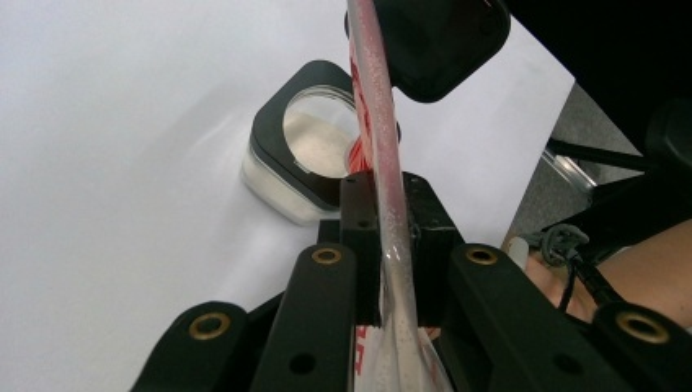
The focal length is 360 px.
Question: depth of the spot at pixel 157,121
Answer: Around 9.7 inches.

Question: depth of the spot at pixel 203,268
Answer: Around 9.4 inches.

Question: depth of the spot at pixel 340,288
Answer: Around 2.5 inches.

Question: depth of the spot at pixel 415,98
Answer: Around 8.4 inches.

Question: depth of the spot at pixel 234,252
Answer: Around 9.7 inches.

